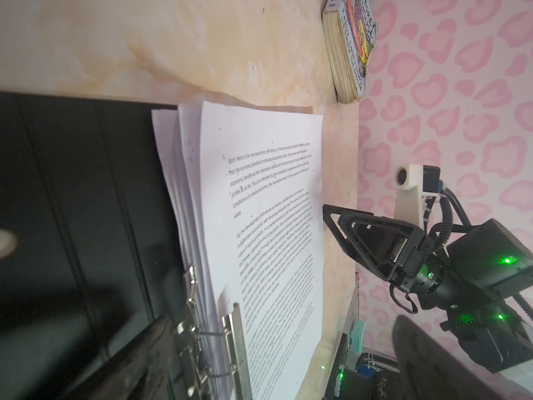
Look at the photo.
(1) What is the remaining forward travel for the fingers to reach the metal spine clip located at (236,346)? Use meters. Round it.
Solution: 0.02 m
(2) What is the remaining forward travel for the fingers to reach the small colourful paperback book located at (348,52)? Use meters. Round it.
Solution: 0.31 m
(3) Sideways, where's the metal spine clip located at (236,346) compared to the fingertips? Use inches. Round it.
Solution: 1 in left
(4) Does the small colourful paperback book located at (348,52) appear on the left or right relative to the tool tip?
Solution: right
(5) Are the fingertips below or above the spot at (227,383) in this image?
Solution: above
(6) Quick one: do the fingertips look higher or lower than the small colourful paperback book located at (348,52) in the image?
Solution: lower
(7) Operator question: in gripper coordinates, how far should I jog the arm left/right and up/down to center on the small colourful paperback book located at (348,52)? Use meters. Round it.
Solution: 0.10 m right, then 0.12 m up
